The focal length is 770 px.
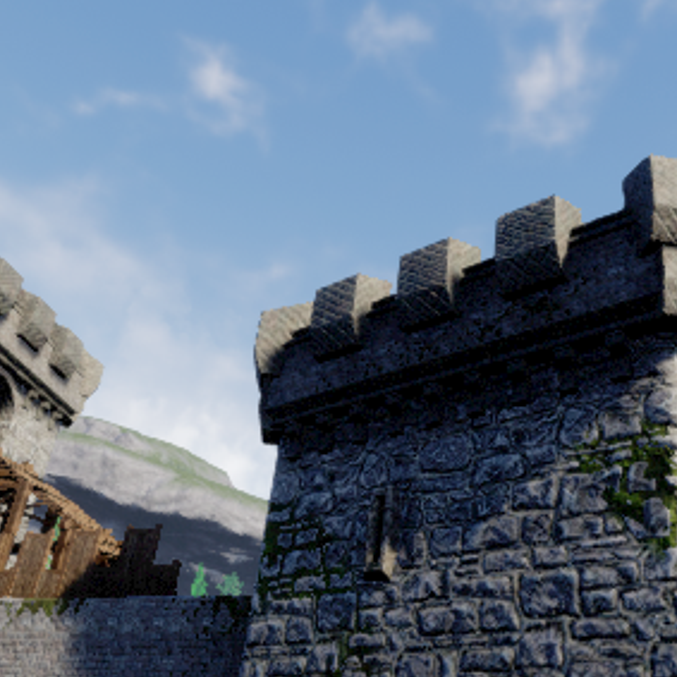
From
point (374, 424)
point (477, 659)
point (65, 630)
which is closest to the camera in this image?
point (477, 659)

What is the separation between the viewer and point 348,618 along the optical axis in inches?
576

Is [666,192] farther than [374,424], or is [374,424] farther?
[374,424]

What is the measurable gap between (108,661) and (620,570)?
46.1 feet

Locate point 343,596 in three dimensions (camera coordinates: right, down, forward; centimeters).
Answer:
(17, 520, 1497)

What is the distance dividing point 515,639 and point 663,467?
146 inches

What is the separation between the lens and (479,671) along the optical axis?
1222cm

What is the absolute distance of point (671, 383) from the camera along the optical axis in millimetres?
12415

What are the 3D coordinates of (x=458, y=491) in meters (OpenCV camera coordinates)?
(2.35, 2.98, 14.29)

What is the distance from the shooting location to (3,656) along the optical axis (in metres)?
21.4

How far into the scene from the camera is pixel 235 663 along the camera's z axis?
18128 millimetres

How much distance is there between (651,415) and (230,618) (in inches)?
460

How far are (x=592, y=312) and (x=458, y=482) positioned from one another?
4062mm

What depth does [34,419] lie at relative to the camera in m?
34.6

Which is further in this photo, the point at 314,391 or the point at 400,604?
the point at 314,391

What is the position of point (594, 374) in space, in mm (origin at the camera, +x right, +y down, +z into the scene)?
(4702, 694, 13469)

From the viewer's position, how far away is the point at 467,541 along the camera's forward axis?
13597 mm

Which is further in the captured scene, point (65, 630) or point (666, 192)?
point (65, 630)

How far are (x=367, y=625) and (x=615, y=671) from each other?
503 cm

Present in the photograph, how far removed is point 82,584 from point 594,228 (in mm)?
17143

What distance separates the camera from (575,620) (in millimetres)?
11519

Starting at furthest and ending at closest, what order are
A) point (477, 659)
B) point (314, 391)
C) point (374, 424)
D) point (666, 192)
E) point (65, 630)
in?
point (65, 630) → point (314, 391) → point (374, 424) → point (666, 192) → point (477, 659)

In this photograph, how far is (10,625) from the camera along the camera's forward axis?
863 inches
